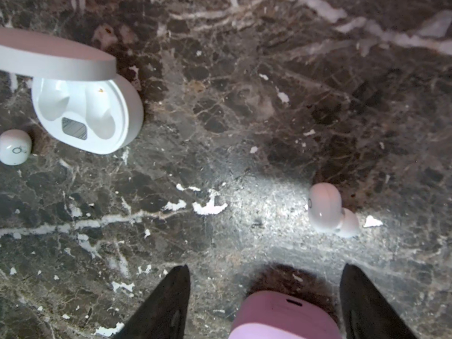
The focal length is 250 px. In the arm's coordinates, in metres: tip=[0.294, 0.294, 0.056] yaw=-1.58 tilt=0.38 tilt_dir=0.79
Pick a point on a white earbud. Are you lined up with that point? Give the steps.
White earbud: pixel (11, 147)
Spot straight below the gripper: (282, 220)
Gap right in the picture ≈ -0.161 m
Gap up in the picture ≈ 0.032 m
Picture right, in the arm's axes = (cos(yaw), sin(yaw)) = (cos(-1.58), sin(-1.58)) = (-0.009, -1.000)
Picture up, in the arm's axes = (-sin(yaw), cos(yaw)) = (1.000, -0.009)
Move = gap right × picture right + gap up × picture up = -0.161 × (-0.009, -1.000) + 0.032 × (1.000, -0.009) = (0.033, 0.161) m
Goal = tip + move = (0.294, 0.294) + (0.033, 0.161) = (0.327, 0.455) m
Length of the move = √(0.033² + 0.161²) = 0.164 m
Lined up (within 0.02 m)? 0.164 ≥ 0.02, so no
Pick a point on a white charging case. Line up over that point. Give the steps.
White charging case: pixel (86, 102)
Spot straight below the gripper: (282, 220)
Gap right in the picture ≈ -0.093 m
Gap up in the picture ≈ 0.058 m
Picture right, in the arm's axes = (cos(yaw), sin(yaw)) = (cos(-1.58), sin(-1.58)) = (-0.009, -1.000)
Picture up, in the arm's axes = (-sin(yaw), cos(yaw)) = (1.000, -0.009)
Move = gap right × picture right + gap up × picture up = -0.093 × (-0.009, -1.000) + 0.058 × (1.000, -0.009) = (0.059, 0.092) m
Goal = tip + move = (0.294, 0.294) + (0.059, 0.092) = (0.353, 0.386) m
Length of the move = √(0.059² + 0.092²) = 0.109 m
Lined up before moving (within 0.02 m)? 0.109 ≥ 0.02, so no
